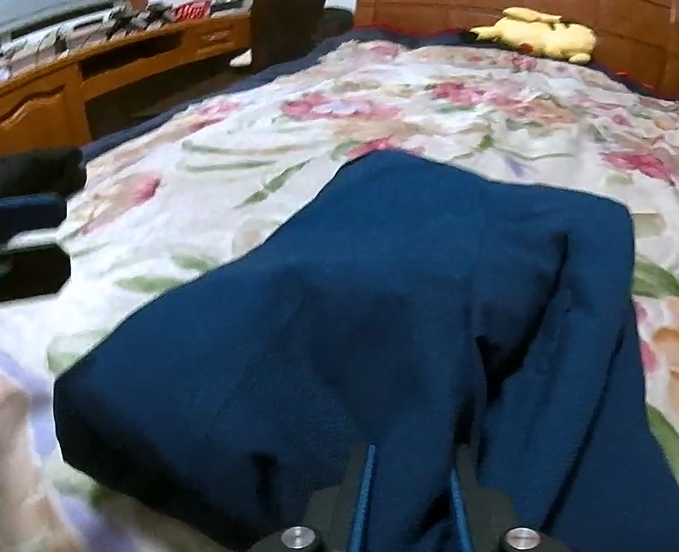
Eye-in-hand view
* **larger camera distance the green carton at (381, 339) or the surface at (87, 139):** Not in this picture
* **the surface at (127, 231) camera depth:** 0.4 meters
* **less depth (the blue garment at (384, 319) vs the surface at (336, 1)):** The blue garment at (384, 319)
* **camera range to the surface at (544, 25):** 1.3 meters
